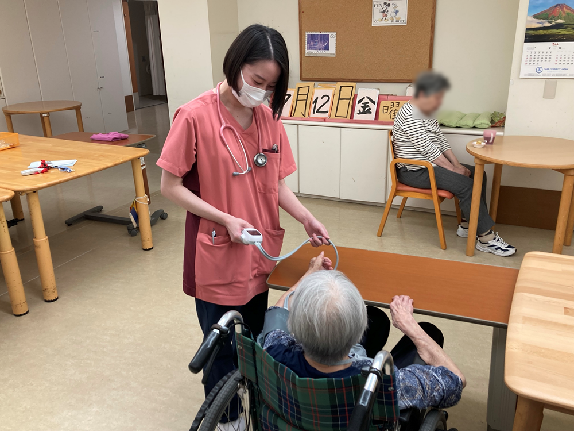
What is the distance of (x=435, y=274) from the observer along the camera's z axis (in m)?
1.71

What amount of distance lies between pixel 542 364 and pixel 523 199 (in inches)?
114

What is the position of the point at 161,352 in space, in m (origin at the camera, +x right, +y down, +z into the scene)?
(-0.63, 0.68, 2.39)

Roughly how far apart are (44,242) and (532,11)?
137 inches

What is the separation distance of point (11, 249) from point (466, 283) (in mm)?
2376

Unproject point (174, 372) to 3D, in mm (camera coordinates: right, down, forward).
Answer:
(-528, 736, 2254)

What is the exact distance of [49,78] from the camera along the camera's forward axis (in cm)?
652

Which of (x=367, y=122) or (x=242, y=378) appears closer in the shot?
(x=242, y=378)

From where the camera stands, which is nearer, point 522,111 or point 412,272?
point 412,272

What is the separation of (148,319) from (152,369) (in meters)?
0.46

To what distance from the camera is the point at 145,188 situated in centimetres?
446

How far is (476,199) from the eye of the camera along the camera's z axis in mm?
3158

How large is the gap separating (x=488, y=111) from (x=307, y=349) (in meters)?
3.37

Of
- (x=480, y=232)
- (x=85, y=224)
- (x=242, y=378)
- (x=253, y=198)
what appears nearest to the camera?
(x=242, y=378)

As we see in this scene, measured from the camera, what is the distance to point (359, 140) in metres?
4.14

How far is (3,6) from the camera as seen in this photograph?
5.79m

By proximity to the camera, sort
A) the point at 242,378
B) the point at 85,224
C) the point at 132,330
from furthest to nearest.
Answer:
the point at 85,224, the point at 132,330, the point at 242,378

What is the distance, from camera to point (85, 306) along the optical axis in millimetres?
2826

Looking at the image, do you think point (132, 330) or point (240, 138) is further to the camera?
point (132, 330)

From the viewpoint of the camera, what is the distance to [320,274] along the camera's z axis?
1188 mm

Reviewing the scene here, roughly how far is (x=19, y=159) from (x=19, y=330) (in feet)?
4.15

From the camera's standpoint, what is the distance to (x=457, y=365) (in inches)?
87.4

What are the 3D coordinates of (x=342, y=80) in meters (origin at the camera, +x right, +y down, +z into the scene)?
(0.53, -1.27, 4.51)
